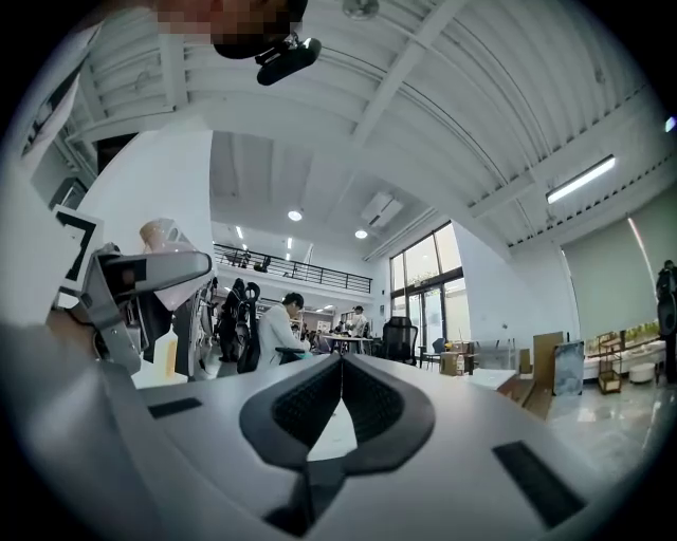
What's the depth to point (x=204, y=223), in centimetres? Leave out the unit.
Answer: 273.9
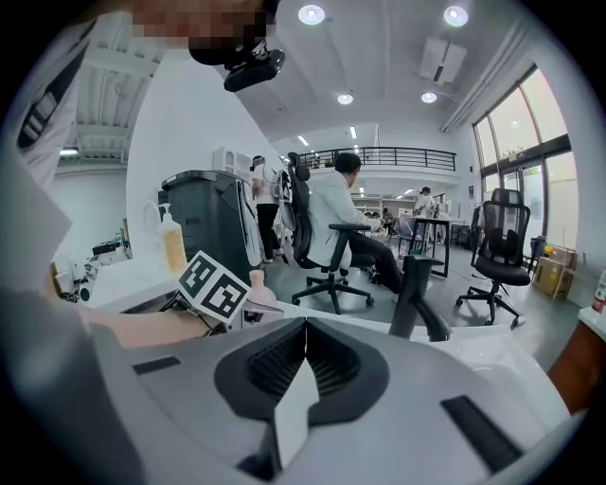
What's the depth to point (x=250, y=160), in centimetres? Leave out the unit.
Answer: 248.9
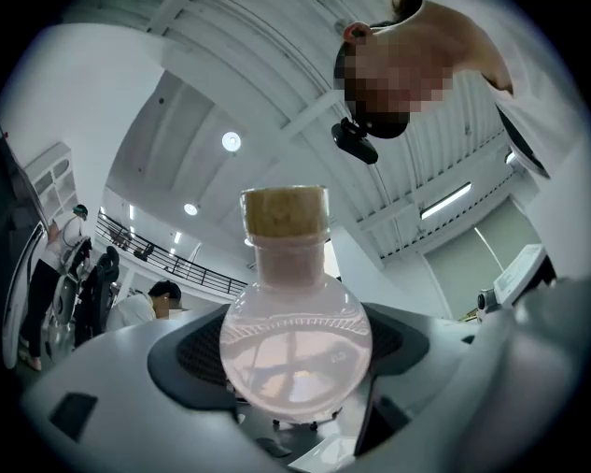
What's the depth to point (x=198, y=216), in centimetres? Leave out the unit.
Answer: 561.5
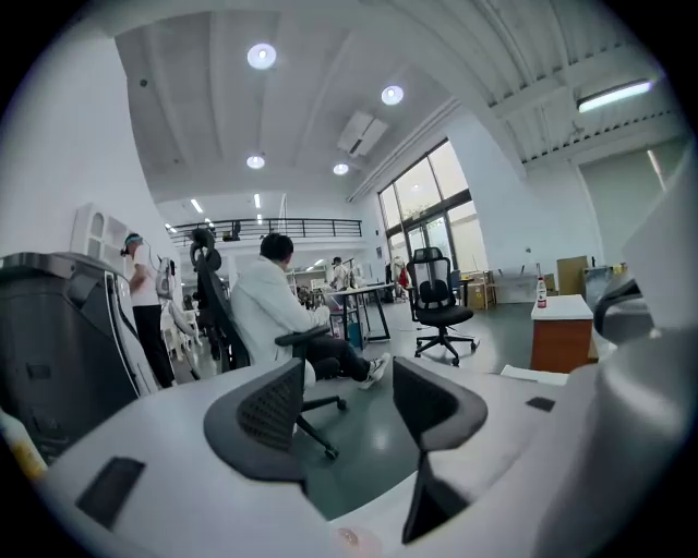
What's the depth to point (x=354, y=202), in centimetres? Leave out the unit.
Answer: 680.7
